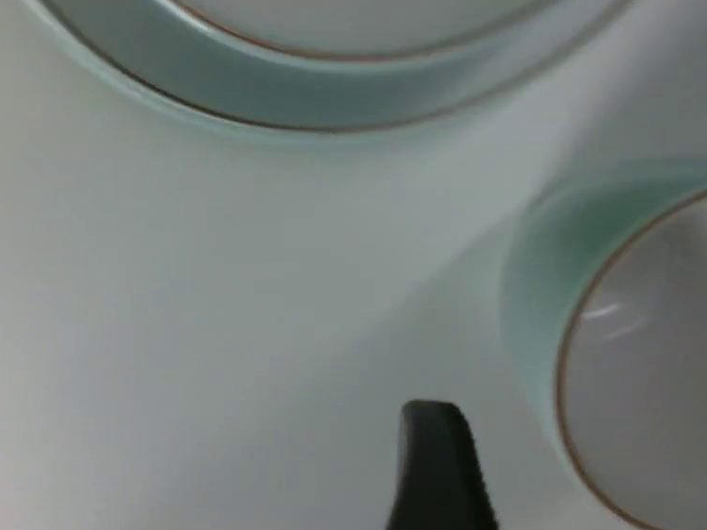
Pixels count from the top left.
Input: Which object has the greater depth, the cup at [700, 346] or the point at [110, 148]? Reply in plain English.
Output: Between the point at [110, 148] and the cup at [700, 346], the one that lies farther from the camera is the cup at [700, 346].
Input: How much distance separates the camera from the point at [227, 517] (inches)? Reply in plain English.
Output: The range from the camera to the point at [227, 517] is 9.2 inches.
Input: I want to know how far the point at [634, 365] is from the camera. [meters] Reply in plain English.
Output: The range from the camera to the point at [634, 365] is 0.241 meters.
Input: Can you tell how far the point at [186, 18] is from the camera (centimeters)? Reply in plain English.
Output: In camera coordinates, the point at [186, 18] has a depth of 18.8 centimeters.
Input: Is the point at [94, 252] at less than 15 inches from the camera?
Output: Yes
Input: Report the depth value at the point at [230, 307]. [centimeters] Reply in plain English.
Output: The point at [230, 307] has a depth from the camera of 21.9 centimeters.
